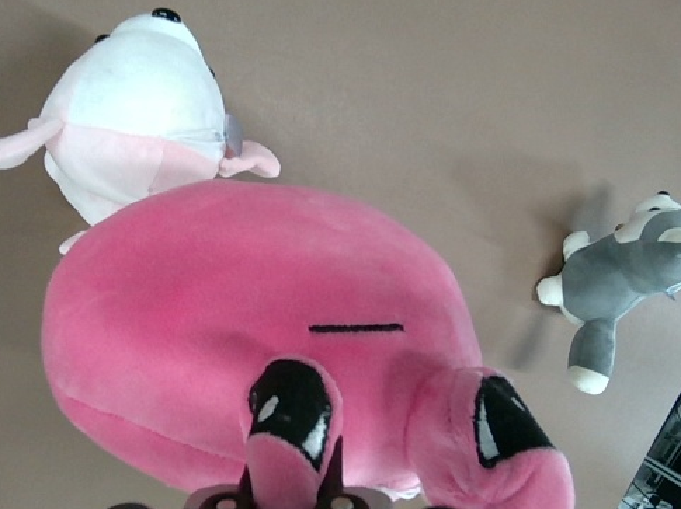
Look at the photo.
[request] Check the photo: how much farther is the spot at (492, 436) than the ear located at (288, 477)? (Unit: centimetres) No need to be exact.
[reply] 3 centimetres
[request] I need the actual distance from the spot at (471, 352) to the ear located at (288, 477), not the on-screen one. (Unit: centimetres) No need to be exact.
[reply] 10 centimetres
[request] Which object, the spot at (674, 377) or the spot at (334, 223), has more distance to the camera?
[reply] the spot at (674, 377)
